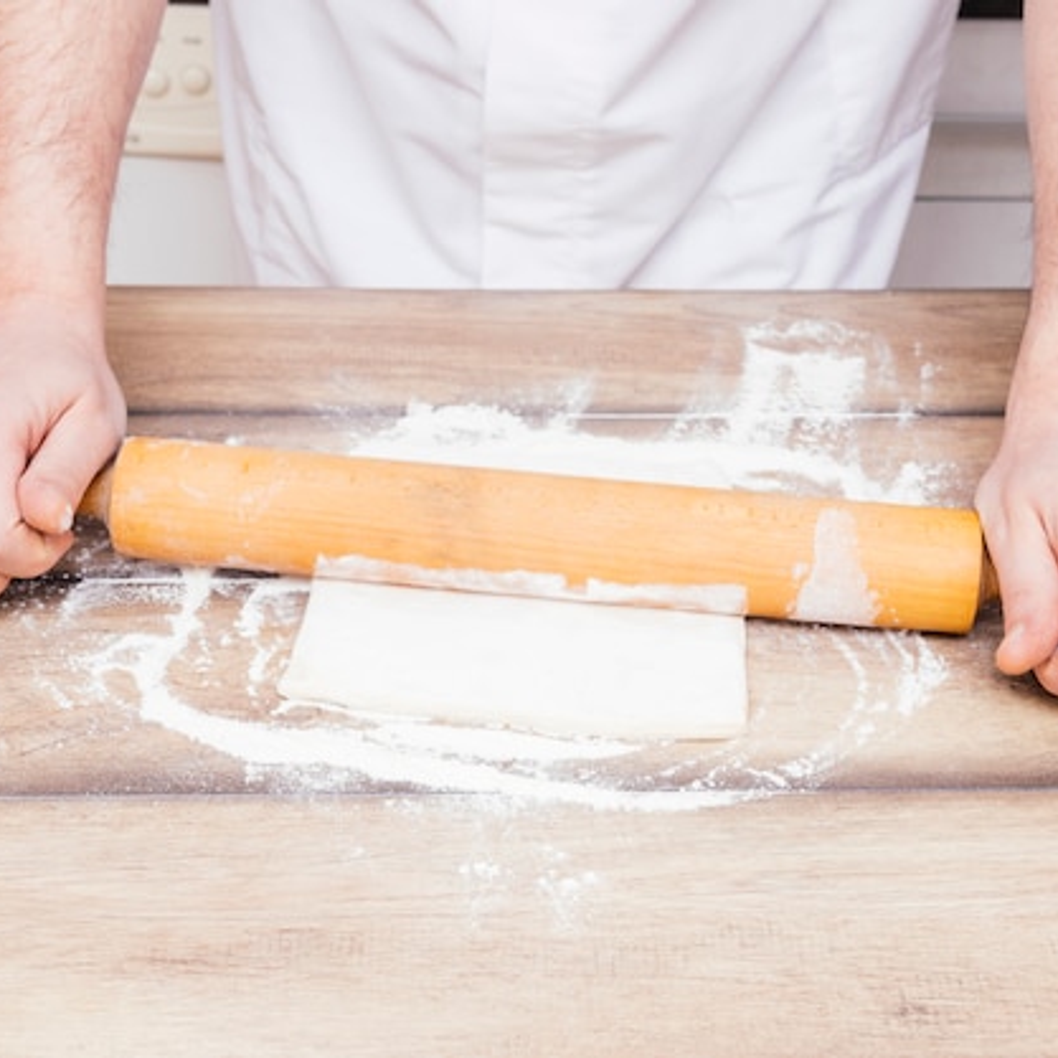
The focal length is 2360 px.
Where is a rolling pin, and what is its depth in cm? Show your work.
Location: (544, 529)
Endpoints: (95, 490), (993, 574)
Span in the image = √((993 − 95)² + (574 − 490)²) = 902 px
Actual span ≈ 29.4 cm
Depth = focal length × actual span ÷ span in the image = 2360 × 29.4 ÷ 902 = 76.9 cm
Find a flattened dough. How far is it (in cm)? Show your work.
Location: (518, 660)
Endpoints: (295, 645), (742, 681)
Span in the image = √((742 − 295)² + (681 − 645)²) = 448 px
Actual span ≈ 14.1 cm
Depth = focal length × actual span ÷ span in the image = 2360 × 14.1 ÷ 448 = 74.3 cm
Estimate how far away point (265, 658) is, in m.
0.752
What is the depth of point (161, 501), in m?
0.772
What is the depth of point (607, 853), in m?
0.683
